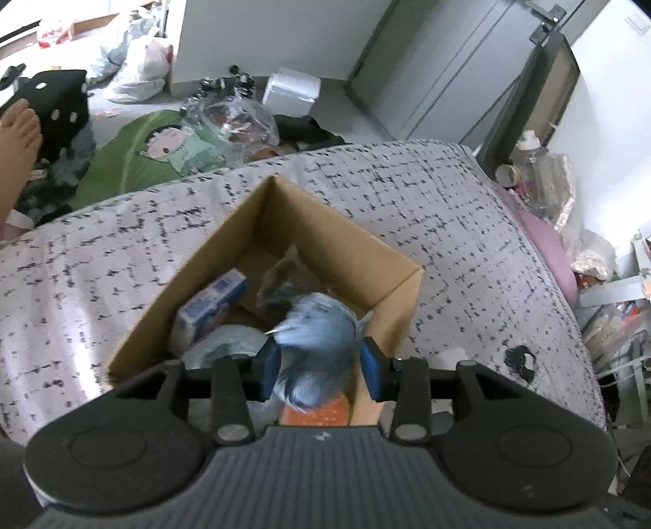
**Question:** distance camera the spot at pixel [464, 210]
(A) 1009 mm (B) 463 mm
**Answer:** B

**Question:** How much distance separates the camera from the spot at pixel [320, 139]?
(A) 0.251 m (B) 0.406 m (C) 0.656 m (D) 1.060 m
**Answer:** D

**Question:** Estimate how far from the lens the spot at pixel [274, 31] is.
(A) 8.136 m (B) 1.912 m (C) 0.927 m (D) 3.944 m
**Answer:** C

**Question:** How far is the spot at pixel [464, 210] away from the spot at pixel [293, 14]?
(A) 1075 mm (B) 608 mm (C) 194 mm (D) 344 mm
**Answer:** A

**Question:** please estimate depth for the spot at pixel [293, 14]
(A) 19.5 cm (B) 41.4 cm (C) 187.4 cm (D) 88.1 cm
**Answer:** D

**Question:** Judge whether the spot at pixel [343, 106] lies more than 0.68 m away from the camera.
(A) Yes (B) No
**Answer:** A

